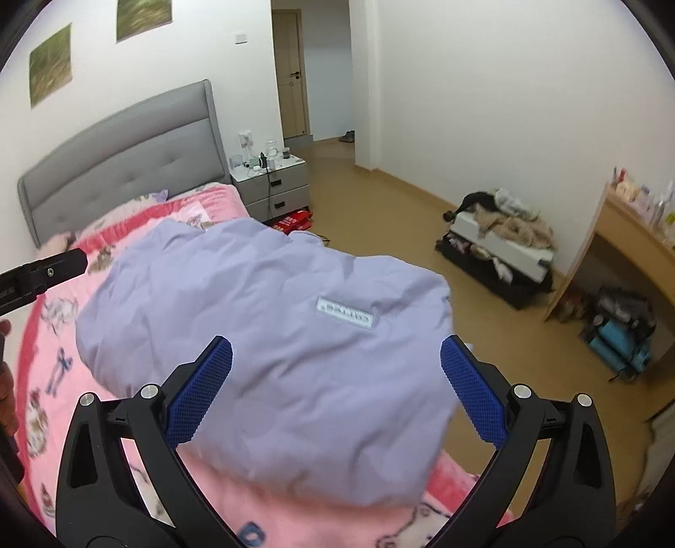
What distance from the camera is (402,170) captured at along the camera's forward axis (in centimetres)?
218.8

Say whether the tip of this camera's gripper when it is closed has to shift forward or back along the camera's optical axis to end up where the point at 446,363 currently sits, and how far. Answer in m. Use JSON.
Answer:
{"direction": "back", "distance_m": 0.024}

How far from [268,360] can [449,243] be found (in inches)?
54.54

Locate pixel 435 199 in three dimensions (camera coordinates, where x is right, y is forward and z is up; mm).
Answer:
(819, 1963, 563)

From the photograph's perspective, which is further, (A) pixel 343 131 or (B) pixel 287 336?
(A) pixel 343 131

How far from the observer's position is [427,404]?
201 mm

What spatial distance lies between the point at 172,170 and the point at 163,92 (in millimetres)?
566

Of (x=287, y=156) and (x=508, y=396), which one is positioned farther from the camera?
(x=287, y=156)

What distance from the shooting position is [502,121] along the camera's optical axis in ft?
3.824

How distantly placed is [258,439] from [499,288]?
53.50 inches

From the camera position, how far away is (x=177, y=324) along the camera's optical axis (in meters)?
0.221

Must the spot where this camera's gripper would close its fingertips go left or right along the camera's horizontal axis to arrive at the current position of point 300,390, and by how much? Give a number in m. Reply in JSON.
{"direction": "left", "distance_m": 0.030}

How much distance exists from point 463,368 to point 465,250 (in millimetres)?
1370

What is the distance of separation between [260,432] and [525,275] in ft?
4.357

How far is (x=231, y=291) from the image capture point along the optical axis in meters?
0.251

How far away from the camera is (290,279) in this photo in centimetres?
28.1

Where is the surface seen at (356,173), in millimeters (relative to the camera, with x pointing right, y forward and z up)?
(213, 2499, 949)

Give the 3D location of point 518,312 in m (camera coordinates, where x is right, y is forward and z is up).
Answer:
(0.960, 1.106, -0.233)

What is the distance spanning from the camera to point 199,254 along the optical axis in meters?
0.299

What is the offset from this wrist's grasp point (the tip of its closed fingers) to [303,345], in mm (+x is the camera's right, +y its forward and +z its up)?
(-29, 98, -33)

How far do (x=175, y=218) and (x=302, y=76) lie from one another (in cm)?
296.5

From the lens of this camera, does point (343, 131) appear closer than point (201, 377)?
No

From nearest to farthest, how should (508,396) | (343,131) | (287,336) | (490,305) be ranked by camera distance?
(508,396)
(287,336)
(490,305)
(343,131)

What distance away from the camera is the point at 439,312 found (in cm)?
28.2

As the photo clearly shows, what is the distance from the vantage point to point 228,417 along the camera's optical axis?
0.186 meters

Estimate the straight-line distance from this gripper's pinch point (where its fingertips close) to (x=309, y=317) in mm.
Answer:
124

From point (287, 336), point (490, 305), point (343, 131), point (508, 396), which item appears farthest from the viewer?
point (343, 131)
